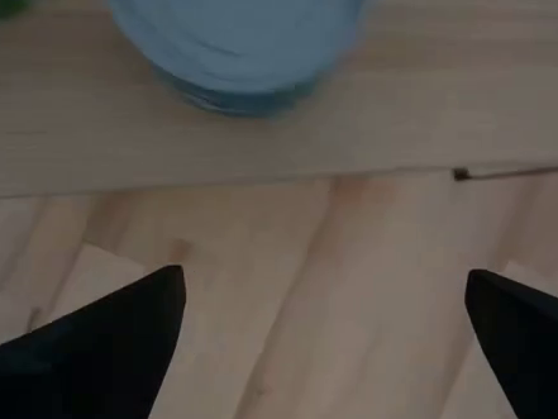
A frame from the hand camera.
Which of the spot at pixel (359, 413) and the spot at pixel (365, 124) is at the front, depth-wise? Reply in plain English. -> In the depth comparison of the spot at pixel (359, 413) and the spot at pixel (365, 124), the closer one is the spot at pixel (365, 124).
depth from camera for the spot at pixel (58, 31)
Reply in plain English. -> From the lens, the spot at pixel (58, 31) is about 12.3cm away.
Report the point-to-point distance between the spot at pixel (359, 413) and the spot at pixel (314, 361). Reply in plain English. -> The real-world distance between the spot at pixel (359, 413) and the spot at pixel (314, 361) is approximately 5.1cm.
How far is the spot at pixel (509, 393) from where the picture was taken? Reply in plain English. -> The spot at pixel (509, 393) lies at roughly 8.7cm from the camera.
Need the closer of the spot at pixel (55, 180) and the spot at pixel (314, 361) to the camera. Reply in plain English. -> Between the spot at pixel (55, 180) and the spot at pixel (314, 361), the lens is nearest to the spot at pixel (55, 180).
